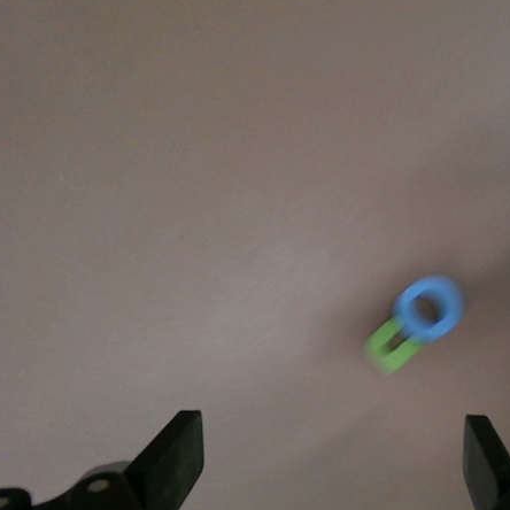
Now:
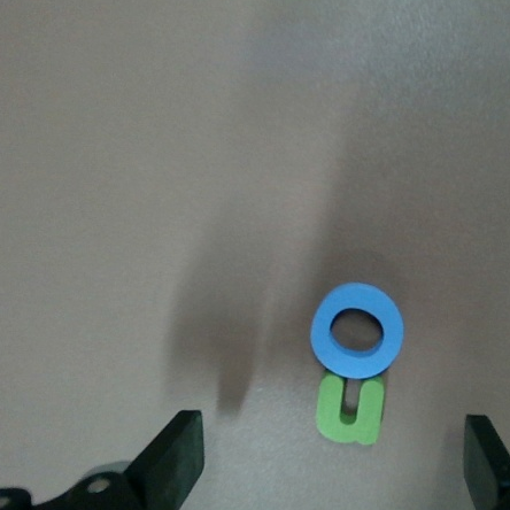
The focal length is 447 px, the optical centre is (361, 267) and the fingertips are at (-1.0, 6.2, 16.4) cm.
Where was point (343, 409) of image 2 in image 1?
[387, 345]
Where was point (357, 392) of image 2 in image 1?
[402, 340]
